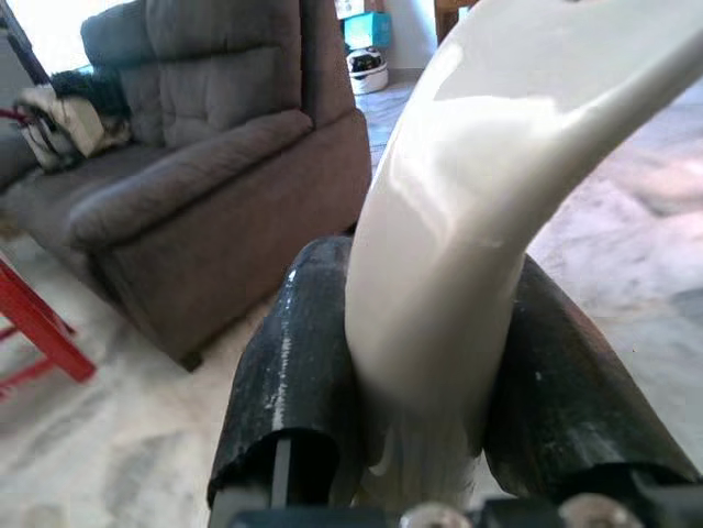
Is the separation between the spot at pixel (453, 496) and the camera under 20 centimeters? Yes
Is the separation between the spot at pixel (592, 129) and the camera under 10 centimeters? Yes
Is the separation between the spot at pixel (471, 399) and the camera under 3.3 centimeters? No
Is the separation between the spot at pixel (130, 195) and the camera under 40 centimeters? No
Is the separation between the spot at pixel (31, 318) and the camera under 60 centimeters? No
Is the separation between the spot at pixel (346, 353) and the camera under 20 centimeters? Yes
